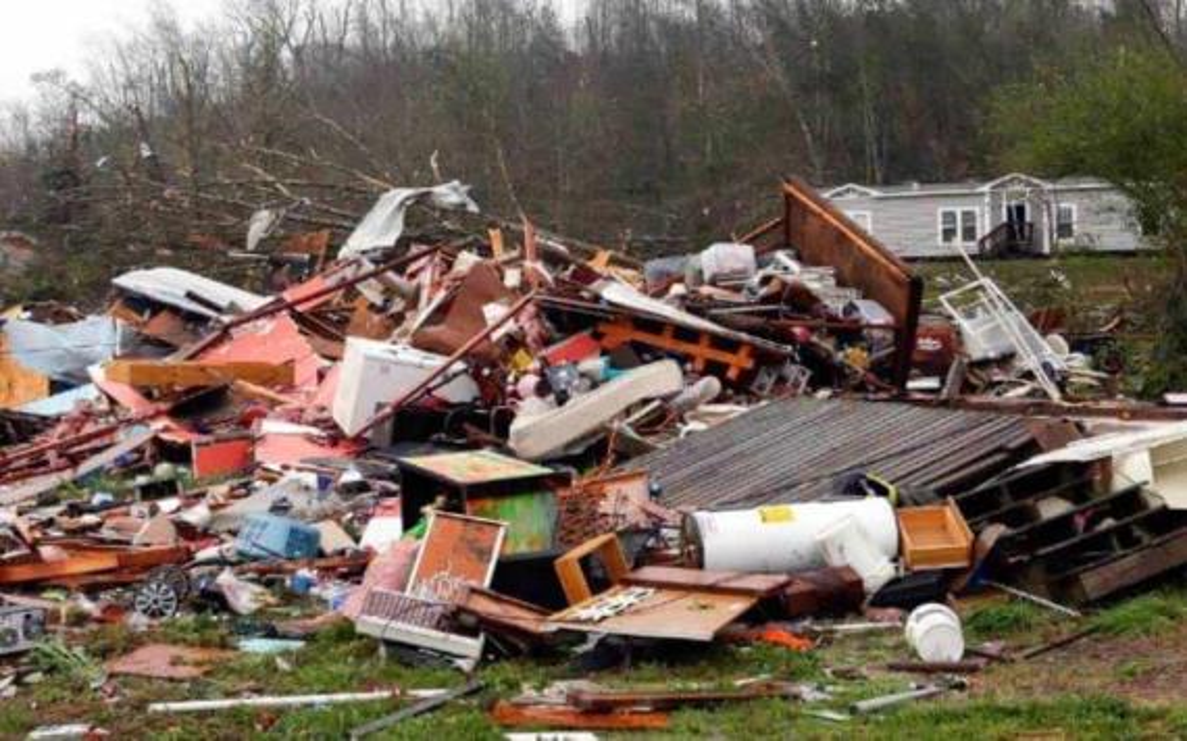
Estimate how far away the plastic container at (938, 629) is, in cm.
607.0
